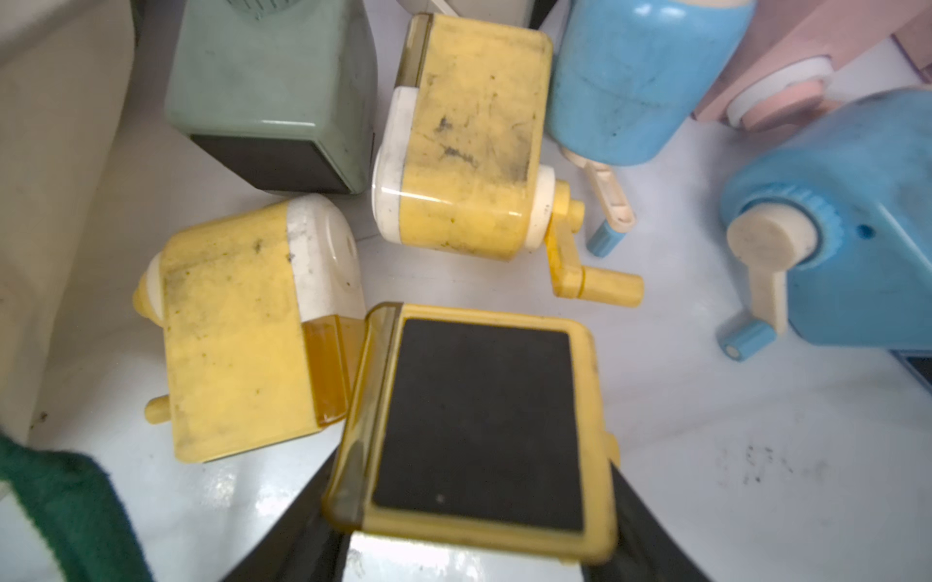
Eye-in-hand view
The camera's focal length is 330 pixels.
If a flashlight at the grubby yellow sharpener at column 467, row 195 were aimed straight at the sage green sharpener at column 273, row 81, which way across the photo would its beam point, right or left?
left
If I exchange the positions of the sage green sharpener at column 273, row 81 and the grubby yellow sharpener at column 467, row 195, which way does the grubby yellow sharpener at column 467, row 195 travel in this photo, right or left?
left
